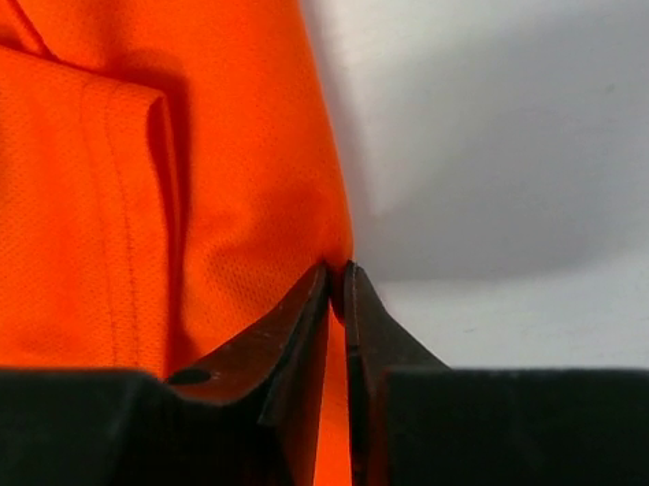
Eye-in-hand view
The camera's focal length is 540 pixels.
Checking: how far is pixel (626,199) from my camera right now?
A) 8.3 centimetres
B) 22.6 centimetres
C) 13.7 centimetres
C
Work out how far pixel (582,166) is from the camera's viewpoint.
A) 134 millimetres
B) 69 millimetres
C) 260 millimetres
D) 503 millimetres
A
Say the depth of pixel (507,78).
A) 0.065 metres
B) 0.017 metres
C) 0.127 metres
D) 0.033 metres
C
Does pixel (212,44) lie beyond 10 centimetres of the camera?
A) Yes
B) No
A
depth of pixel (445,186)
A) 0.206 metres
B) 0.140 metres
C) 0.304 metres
B
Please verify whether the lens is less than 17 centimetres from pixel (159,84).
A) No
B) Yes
B
